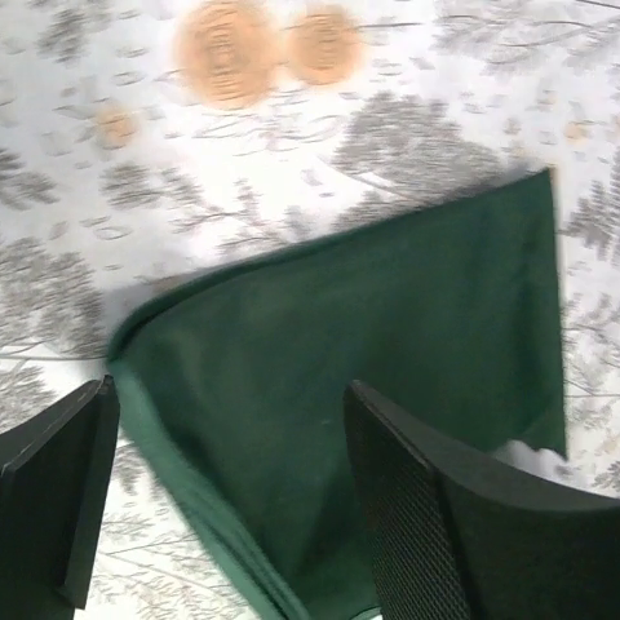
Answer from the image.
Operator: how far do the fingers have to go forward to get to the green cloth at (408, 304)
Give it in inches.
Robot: Estimated 3.9 in.
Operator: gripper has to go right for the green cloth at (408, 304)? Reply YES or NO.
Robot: YES
